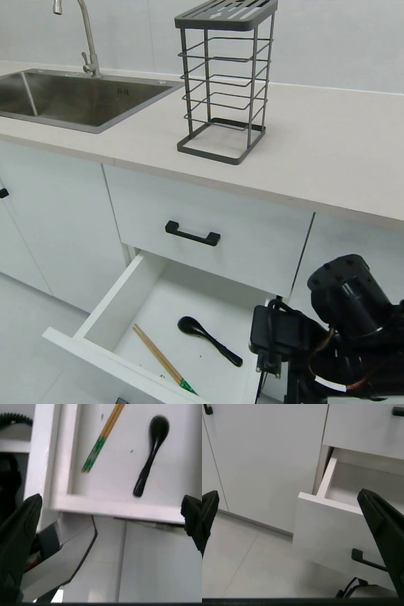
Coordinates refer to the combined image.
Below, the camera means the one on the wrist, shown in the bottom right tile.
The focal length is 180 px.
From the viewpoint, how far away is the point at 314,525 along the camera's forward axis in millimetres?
374

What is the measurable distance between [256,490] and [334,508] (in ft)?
1.382

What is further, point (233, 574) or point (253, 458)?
point (233, 574)

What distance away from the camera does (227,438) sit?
564 millimetres

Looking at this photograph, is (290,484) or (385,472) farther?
(385,472)

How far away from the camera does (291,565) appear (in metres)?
0.779

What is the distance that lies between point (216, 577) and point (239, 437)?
1.835ft

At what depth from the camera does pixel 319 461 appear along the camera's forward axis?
54.4 cm

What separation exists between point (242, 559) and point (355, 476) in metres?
0.573

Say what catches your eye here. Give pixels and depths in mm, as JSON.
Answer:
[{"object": "open white drawer", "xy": [323, 525], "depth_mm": 367}]

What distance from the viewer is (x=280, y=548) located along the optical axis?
821mm

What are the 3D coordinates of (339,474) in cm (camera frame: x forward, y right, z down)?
(68.8, 12.7, -10.9)

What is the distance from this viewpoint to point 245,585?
70.5cm

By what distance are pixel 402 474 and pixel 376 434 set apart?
1.032ft

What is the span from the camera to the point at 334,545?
1.329 ft

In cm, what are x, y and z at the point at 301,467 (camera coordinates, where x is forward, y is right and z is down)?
(56.5, -0.7, -11.4)

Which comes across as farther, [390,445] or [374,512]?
[390,445]

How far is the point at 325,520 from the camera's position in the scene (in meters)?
0.356
